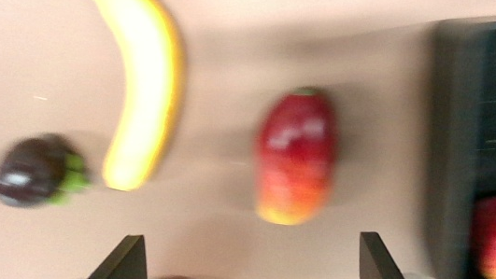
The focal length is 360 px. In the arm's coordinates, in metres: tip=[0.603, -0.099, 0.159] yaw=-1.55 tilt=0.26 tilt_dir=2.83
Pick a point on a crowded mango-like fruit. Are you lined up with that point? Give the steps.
Crowded mango-like fruit: pixel (295, 155)
Spot straight below the gripper: (276, 139)
Offset right in the picture ≈ 0.015 m
Offset up in the picture ≈ -0.012 m
Picture right, in the arm's axes = (cos(yaw), sin(yaw)) = (cos(-1.55), sin(-1.55)) = (0.021, -1.000)
Picture up, in the arm's axes = (-sin(yaw), cos(yaw)) = (1.000, 0.021)
Move = offset right * picture right + offset up * picture up = 0.015 * (0.021, -1.000) + (-0.012) * (1.000, 0.021) = (-0.012, -0.015) m
New position = tip + move = (0.603, -0.099) + (-0.012, -0.015) = (0.591, -0.114) m
Distance to move = sqrt((-0.012)^2 + (-0.015)^2) = 0.019 m
Lined up (within 0.02 m)? 0.019 < 0.02, so yes
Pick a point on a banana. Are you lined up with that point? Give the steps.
Banana: pixel (145, 76)
Spot straight below the gripper: (276, 139)
Offset right in the picture ≈ -0.105 m
Offset up in the picture ≈ 0.042 m
Picture right, in the arm's axes = (cos(yaw), sin(yaw)) = (cos(-1.55), sin(-1.55)) = (0.021, -1.000)
Picture up, in the arm's axes = (-sin(yaw), cos(yaw)) = (1.000, 0.021)
Move = offset right * picture right + offset up * picture up = -0.105 * (0.021, -1.000) + 0.042 * (1.000, 0.021) = (0.040, 0.106) m
New position = tip + move = (0.603, -0.099) + (0.040, 0.106) = (0.643, 0.007) m
Distance to move = sqrt(0.040^2 + 0.106^2) = 0.113 m
Lined up (within 0.02 m)? 0.113 >= 0.02, so no
